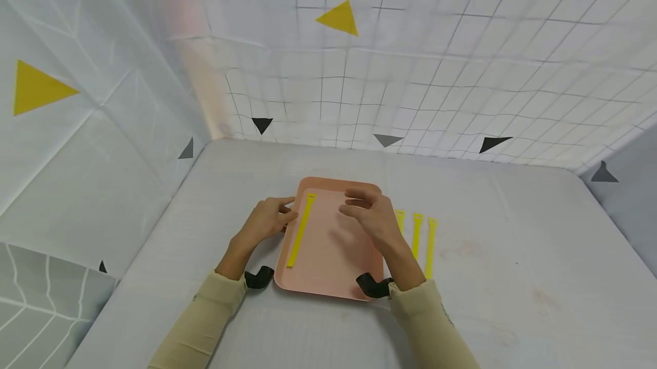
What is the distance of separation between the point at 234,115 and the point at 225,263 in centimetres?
42.0

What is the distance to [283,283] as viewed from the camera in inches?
17.18

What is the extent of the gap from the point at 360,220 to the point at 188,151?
0.45 meters

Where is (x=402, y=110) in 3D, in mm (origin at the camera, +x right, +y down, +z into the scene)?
(184, -190, 551)

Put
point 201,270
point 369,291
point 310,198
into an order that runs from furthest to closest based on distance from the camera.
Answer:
1. point 310,198
2. point 201,270
3. point 369,291

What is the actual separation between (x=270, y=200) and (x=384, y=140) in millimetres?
364

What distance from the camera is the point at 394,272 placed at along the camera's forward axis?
1.145 ft

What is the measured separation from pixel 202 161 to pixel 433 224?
589 mm

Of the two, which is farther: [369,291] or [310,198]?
[310,198]

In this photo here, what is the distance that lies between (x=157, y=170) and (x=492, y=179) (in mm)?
782

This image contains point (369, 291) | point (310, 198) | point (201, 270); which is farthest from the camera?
point (310, 198)

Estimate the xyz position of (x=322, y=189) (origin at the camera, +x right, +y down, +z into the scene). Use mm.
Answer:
(3, 8, 575)

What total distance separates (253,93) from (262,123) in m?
0.09

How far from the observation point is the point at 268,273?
1.394 feet

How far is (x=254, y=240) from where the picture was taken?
388 millimetres

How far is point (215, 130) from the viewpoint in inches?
25.85

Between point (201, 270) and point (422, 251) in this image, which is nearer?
point (201, 270)

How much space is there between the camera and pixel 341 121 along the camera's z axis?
595 millimetres

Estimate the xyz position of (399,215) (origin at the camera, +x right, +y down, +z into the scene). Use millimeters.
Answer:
(176, 74, 548)

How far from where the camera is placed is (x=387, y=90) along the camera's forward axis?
512 mm

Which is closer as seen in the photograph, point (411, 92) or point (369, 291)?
point (369, 291)

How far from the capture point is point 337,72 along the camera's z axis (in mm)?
484

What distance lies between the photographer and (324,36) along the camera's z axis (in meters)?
0.42
